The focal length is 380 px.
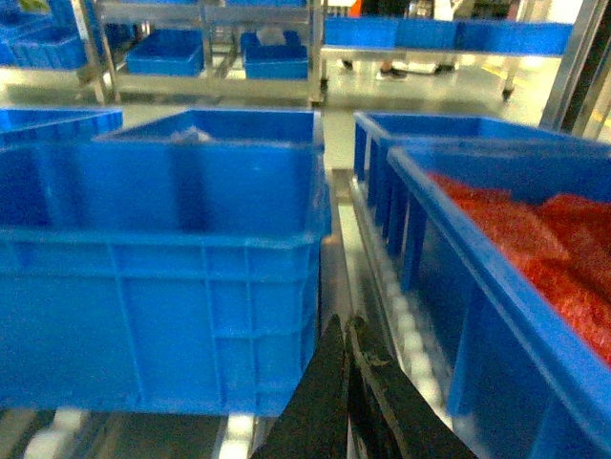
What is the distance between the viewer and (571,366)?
15.7 cm

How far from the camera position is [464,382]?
0.301 m

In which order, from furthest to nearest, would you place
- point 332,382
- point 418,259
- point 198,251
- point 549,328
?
point 418,259
point 198,251
point 549,328
point 332,382

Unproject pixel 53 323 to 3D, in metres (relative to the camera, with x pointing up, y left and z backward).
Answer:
(-0.064, 0.192, -0.282)

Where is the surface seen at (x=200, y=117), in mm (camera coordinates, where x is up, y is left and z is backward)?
(308, 287, -983)

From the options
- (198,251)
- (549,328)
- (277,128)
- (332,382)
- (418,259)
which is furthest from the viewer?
(277,128)

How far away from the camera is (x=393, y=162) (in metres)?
0.509

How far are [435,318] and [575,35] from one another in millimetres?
723

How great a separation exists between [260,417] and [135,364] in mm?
112

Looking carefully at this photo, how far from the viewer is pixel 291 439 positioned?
0.061 meters

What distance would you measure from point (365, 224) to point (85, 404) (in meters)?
0.547

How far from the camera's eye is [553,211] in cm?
49.4

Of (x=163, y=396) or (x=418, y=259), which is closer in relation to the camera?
(x=163, y=396)

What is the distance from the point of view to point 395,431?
0.064 metres

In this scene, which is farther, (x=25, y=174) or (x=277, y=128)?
(x=277, y=128)

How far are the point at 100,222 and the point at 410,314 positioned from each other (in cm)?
48.1

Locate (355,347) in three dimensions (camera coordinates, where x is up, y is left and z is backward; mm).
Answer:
(-25, -10, -85)

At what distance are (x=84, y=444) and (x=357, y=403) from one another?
339 millimetres

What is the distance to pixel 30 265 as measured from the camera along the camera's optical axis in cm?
26.0

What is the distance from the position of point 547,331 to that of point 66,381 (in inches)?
13.51

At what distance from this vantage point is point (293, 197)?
0.570 m

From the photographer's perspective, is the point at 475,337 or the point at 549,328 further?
the point at 475,337

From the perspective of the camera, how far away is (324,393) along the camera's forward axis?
0.070 metres
